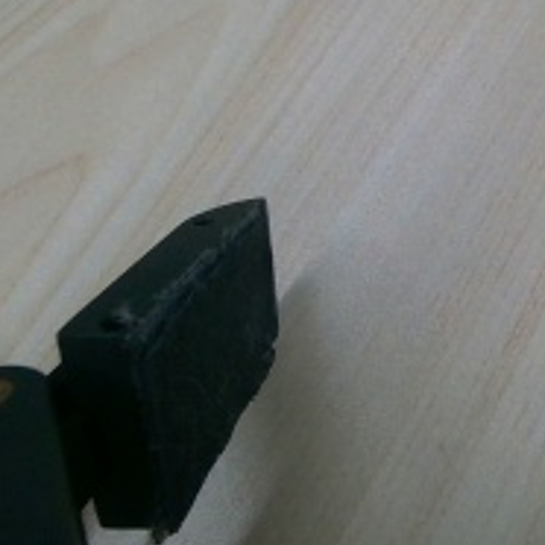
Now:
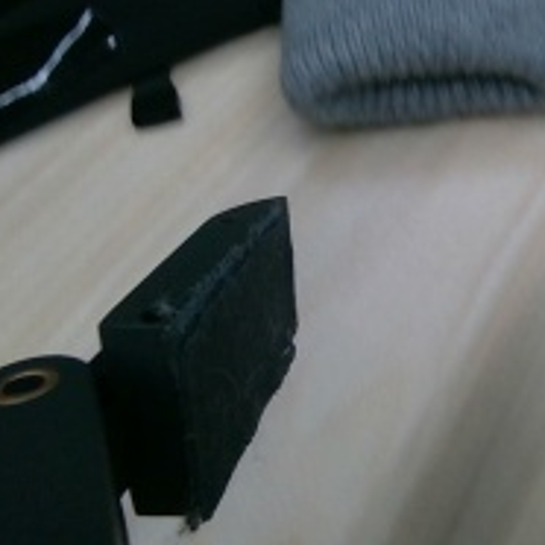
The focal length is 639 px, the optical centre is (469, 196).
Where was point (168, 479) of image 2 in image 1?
on the gripper
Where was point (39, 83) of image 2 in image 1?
out of view
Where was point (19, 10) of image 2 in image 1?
out of view
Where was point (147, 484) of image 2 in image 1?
on the gripper
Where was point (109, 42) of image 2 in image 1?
out of view
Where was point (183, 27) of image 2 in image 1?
out of view
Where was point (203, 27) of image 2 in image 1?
out of view
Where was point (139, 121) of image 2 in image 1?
out of view
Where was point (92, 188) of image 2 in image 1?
out of view
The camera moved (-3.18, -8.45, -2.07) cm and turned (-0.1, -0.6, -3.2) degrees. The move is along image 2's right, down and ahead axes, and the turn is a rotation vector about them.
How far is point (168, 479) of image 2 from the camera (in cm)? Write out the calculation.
Match in image 1: it moves with the camera, so can't triangulate
Depth by eye ≈ 6.9 cm
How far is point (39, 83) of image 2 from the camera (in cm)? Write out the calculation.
Match in image 1: out of view, so can't triangulate
Depth by eye ≈ 18.5 cm
